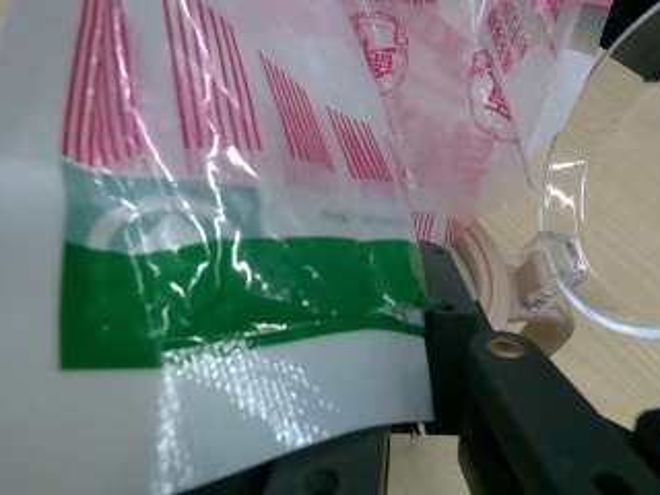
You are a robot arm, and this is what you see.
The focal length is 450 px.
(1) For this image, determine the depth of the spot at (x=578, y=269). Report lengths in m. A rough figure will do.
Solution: 0.12
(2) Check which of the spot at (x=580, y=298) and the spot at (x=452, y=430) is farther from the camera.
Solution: spot at (x=580, y=298)
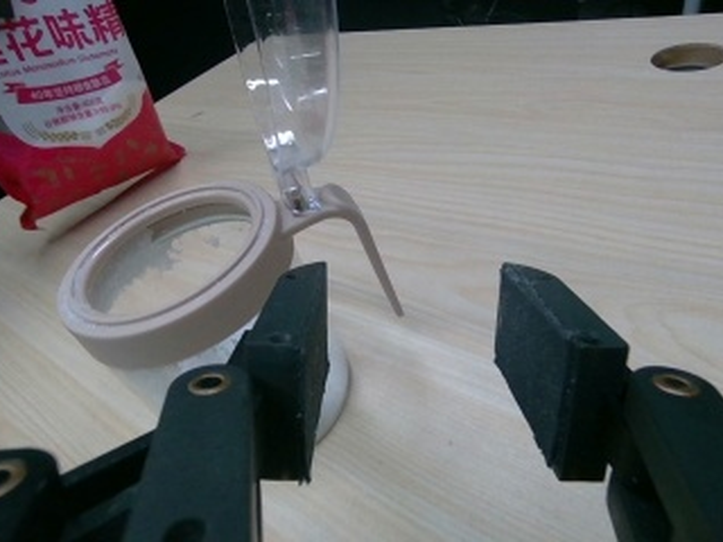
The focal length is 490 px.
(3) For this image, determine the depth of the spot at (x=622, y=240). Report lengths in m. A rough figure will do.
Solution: 0.24
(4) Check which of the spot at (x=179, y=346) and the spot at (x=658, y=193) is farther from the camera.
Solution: spot at (x=658, y=193)
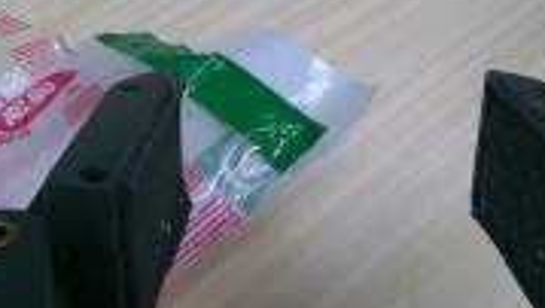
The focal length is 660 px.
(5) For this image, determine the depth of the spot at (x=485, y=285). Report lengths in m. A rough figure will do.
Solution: 0.16
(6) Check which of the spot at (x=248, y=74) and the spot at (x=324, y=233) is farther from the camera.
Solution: spot at (x=324, y=233)
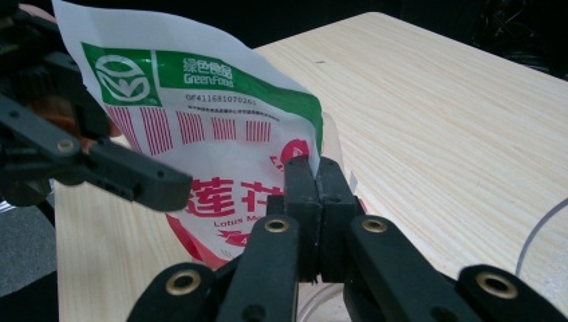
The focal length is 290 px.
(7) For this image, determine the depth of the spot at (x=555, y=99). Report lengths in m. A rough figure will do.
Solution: 0.35
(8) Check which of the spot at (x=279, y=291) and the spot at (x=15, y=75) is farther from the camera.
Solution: spot at (x=15, y=75)
